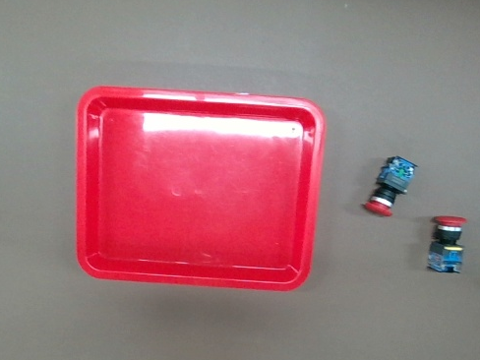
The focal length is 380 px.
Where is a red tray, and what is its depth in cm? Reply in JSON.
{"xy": [198, 183], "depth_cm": 54.5}
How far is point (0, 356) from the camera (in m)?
0.602
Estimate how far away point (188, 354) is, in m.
0.594
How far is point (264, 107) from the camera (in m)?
0.508
